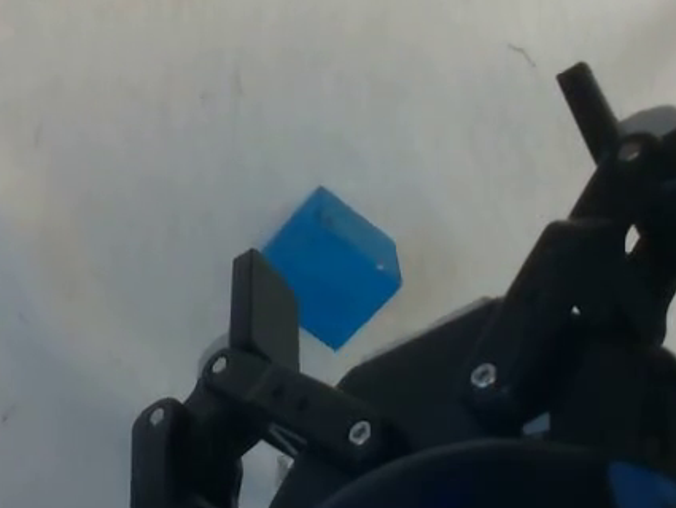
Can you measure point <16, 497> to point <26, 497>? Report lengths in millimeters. 6 millimeters or so.
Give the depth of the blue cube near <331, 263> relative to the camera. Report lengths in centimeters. Estimated at 44.4 centimeters.
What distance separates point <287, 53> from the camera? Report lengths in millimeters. Somewhere near 450 millimeters.
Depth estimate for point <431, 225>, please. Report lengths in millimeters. Point <431, 225> sits about 488 millimeters away.
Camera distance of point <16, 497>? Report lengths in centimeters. About 55.6 centimeters from the camera.
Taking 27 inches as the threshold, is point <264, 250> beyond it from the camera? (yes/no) no
